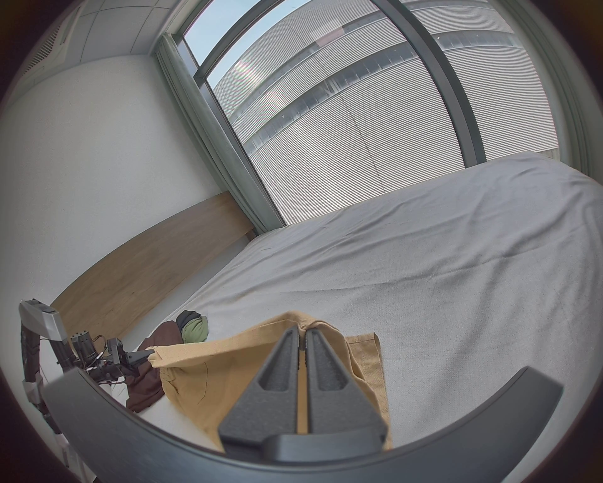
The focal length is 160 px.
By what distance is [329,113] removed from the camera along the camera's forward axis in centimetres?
81.1

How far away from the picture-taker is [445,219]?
347mm

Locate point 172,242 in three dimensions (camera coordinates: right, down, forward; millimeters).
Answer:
(-801, 3, 858)

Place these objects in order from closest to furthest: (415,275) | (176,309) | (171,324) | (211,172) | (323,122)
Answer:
1. (415,275)
2. (171,324)
3. (176,309)
4. (323,122)
5. (211,172)

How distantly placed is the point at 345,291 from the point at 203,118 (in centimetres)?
147.8

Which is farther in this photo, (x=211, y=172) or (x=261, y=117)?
(x=211, y=172)

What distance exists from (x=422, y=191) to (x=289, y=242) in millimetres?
655

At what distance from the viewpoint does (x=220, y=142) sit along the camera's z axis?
1.017 meters

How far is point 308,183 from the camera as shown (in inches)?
43.21

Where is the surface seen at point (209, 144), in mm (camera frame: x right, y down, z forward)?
(-703, -753, 1046)

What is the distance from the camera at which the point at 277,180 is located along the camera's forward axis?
1184mm

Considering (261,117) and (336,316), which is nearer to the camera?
(336,316)

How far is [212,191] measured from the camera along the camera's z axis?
1225 mm

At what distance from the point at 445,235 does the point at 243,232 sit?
4.143ft

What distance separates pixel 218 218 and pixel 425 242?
4.087 feet

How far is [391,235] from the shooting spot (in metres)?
0.428

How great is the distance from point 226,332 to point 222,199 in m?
1.096

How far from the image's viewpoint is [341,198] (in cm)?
105.8

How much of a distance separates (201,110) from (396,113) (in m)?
1.350

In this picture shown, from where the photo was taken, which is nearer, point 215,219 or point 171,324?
point 171,324

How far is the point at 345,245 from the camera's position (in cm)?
51.5

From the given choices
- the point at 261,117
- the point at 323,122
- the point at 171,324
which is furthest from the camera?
the point at 261,117

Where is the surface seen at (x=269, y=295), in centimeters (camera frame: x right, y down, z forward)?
(-9.3, 15.7, 46.6)
